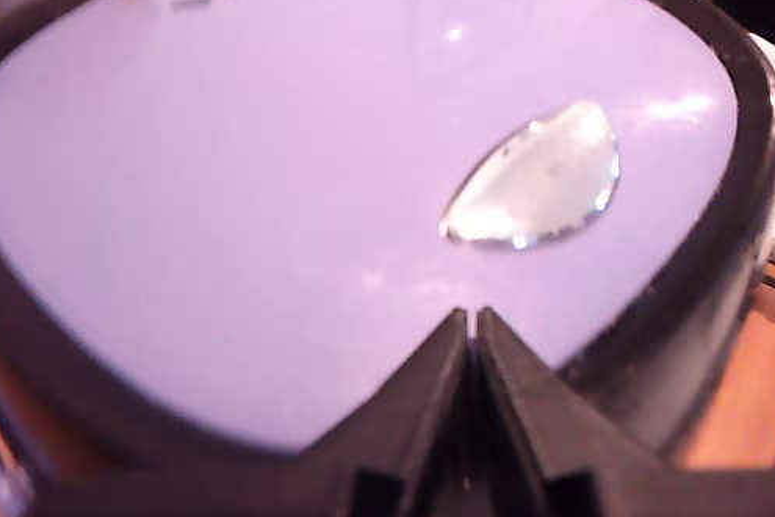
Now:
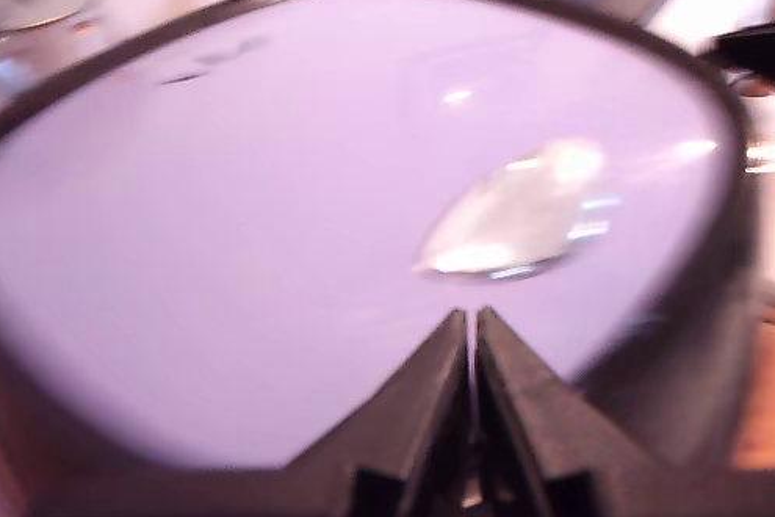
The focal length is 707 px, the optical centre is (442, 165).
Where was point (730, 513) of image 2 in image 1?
on the gripper
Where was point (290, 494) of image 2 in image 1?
on the gripper
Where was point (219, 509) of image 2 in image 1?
on the gripper
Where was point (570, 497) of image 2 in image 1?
on the gripper
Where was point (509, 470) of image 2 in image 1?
on the gripper
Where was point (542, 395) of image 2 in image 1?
on the gripper
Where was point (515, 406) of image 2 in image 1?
on the gripper
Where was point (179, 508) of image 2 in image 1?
on the gripper
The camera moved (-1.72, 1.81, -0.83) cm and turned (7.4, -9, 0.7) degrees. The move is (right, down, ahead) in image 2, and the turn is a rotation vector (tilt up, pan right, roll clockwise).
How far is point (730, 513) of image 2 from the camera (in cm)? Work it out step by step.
In image 1: it moves with the camera, so can't triangulate
Depth by eye ≈ 5.2 cm
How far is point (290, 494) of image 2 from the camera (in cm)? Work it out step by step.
In image 1: it moves with the camera, so can't triangulate
Depth by eye ≈ 5.6 cm
